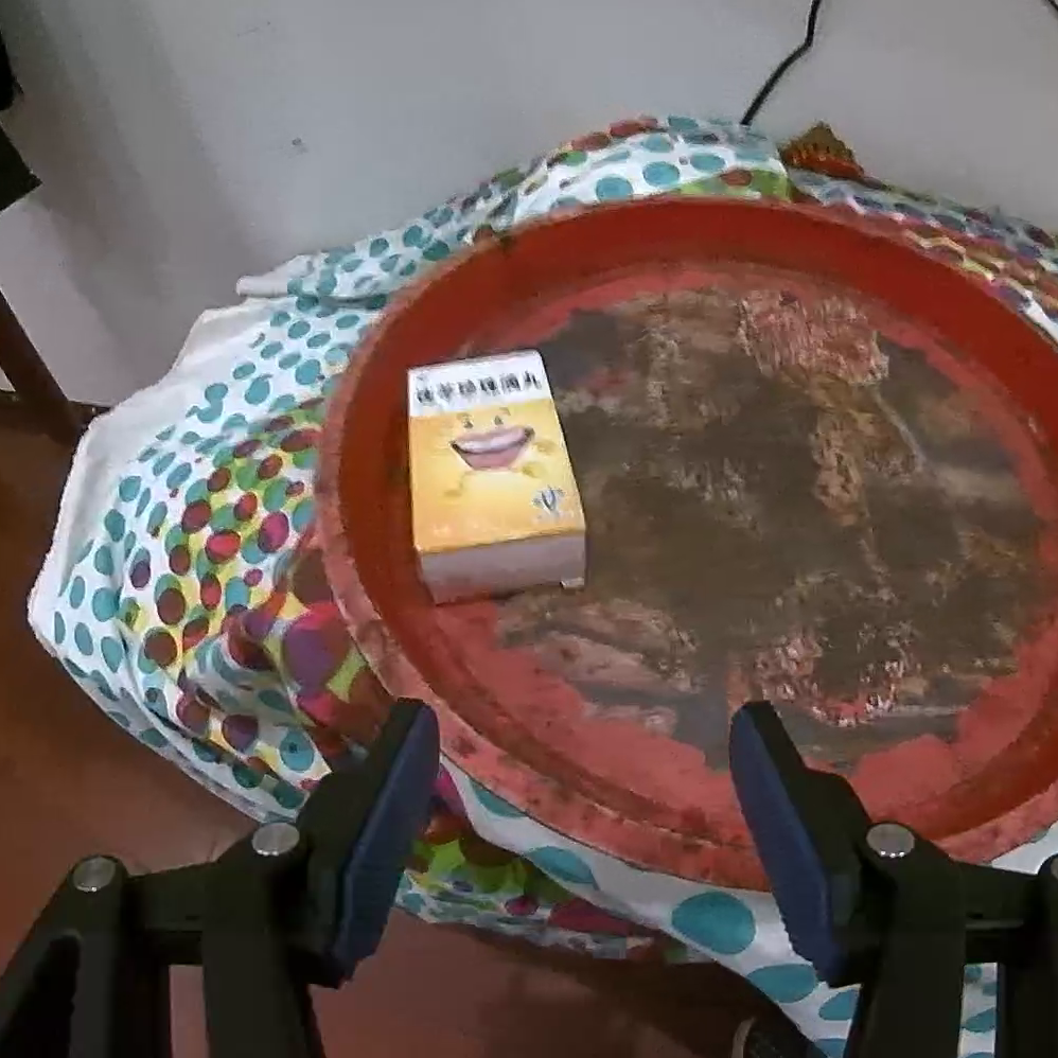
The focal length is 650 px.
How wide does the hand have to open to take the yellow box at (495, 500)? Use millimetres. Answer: Roughly 50 millimetres.
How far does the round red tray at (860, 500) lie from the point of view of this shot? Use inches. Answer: 9.1 inches, roughly.
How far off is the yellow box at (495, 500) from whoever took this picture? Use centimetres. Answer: Somewhere near 19.4 centimetres.
